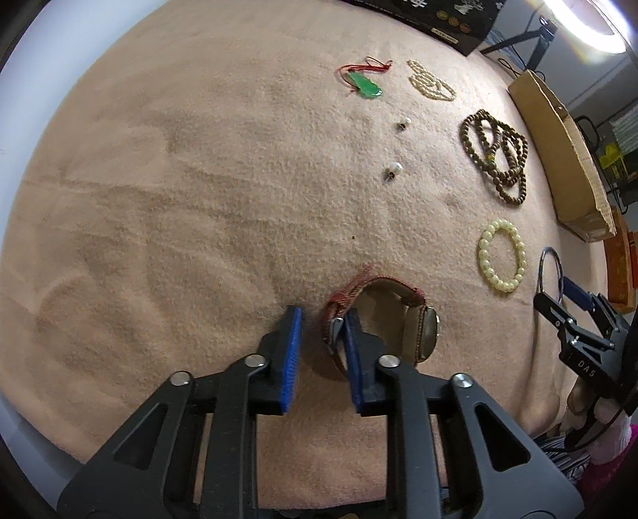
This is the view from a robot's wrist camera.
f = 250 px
<question>Given the surface at (389,401) and the surface at (340,110), return the one farther from the camera.</question>
<answer>The surface at (340,110).</answer>
<question>What's the distance from my viewpoint to the wristwatch near (383,319)? Answer in mm. Roughly is fine.</question>
<answer>Approx. 127 mm.</answer>
<question>How much farther from the viewer is the surface at (424,96) than the surface at (128,119)? Answer in mm. Roughly is fine.</question>
<answer>Approx. 61 mm.</answer>
<question>What's the distance from my viewpoint to the surface at (280,152)? Answer in mm. Roughly is fine.</question>
<answer>Approx. 136 mm.</answer>
<question>Less than 69 mm between the lens and the surface at (355,194)? Write 1 for yes and 0 for no.</question>
<answer>0</answer>
<question>how far is the surface at (340,110) from the wristwatch near (383,319) in real life
Answer in mm. Roughly is fine.</question>
<answer>Approx. 139 mm.</answer>
